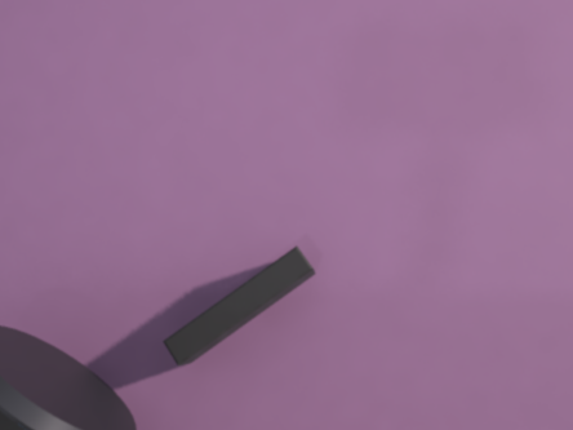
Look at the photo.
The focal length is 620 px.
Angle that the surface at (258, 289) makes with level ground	0°
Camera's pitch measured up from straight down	11°
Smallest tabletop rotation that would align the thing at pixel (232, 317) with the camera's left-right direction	35°
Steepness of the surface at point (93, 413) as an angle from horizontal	90°
